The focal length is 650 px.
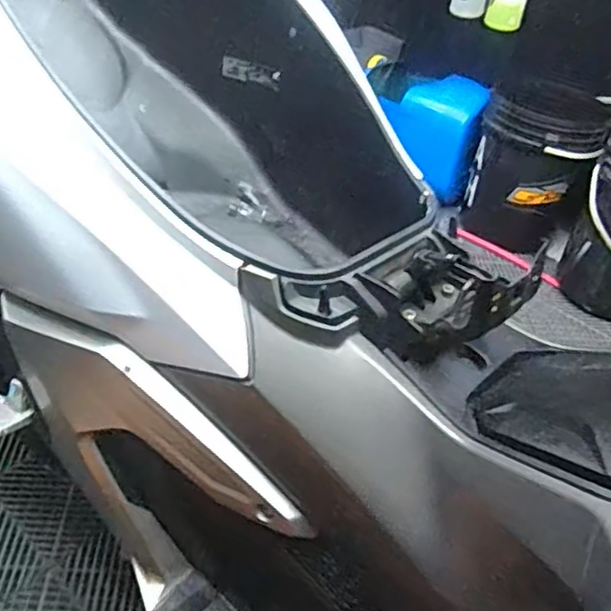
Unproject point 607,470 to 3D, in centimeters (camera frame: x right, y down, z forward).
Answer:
(17.3, 9.4, 38.2)

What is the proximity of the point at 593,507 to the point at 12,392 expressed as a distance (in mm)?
524

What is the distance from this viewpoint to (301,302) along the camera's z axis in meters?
0.482

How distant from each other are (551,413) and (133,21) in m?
0.696

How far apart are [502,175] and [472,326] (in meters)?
1.275

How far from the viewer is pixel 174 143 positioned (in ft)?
2.601

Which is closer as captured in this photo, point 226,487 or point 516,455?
point 516,455

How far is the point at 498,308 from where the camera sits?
447 mm

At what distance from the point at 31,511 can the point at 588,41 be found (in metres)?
1.652

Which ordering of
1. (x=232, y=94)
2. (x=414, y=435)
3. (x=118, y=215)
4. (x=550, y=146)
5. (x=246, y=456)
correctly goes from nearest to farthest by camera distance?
(x=414, y=435)
(x=246, y=456)
(x=118, y=215)
(x=232, y=94)
(x=550, y=146)

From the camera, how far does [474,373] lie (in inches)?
19.97

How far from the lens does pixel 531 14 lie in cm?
170.1

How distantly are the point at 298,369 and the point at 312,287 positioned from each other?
0.065 metres

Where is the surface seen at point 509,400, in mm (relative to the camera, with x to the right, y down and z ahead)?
(145, 67, 469)

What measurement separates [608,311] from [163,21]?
1.179 meters

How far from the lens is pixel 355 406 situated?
1.593 feet

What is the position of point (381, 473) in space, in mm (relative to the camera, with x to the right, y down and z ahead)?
(55, 121, 477)

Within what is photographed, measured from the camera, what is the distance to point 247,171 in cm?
80.7

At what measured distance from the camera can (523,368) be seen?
0.507 m

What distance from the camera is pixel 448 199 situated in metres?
1.821

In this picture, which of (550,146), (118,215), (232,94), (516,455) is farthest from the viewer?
(550,146)

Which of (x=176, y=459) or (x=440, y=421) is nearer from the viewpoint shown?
(x=440, y=421)

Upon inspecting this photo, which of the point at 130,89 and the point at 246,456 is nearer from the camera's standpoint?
the point at 246,456
